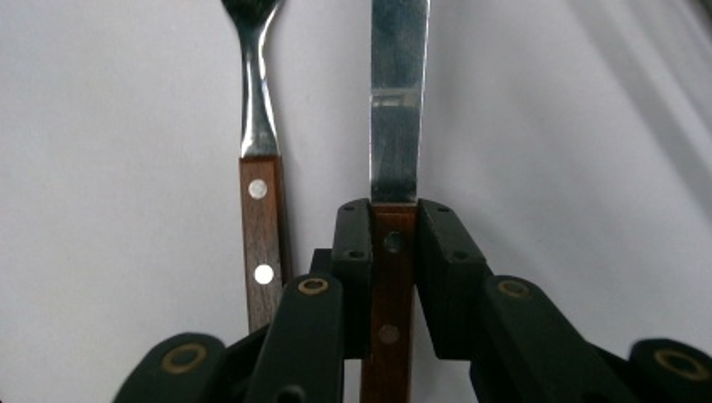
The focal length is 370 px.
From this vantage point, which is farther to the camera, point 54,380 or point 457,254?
point 54,380

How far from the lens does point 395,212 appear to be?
0.09 meters

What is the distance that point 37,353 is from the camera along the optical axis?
12.5 cm

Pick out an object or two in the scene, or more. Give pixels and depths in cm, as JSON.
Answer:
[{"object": "fork", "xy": [256, 126], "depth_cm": 11.9}, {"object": "knife", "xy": [398, 101], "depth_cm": 8.7}]

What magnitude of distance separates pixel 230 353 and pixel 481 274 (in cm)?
4.8

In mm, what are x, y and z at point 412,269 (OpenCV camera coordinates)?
(14, 17, 90)

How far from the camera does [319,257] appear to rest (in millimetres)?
89

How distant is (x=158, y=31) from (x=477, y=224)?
12.3 centimetres

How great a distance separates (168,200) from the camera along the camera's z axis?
0.12 metres

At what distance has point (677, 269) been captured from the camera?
0.378 ft

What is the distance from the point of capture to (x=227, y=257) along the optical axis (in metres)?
0.12

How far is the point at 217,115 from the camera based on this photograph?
120 mm

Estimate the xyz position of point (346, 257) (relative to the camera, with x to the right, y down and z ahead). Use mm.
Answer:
(-2, 11, 72)

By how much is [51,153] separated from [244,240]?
75mm

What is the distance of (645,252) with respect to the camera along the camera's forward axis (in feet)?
0.38

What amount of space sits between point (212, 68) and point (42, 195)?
0.07m

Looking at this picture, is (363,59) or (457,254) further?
(363,59)
